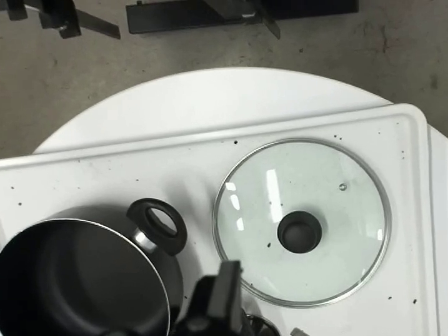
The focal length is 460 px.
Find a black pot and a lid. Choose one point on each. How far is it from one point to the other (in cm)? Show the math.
Black pot: pixel (87, 277), depth ≈ 71.1 cm
Lid: pixel (300, 211), depth ≈ 60.6 cm
Difference across the image ≈ 34.0 cm
Depth difference = 71.1 - 60.6 = 10.5 cm
Distance = √(difference across the image² + depth difference²) = √(34.0² + 10.5²) = 35.6 cm
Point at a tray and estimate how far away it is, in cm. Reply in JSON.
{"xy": [17, 189], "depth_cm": 66.9}
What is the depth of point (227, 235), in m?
0.660
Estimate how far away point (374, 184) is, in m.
0.611
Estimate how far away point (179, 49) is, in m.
1.275
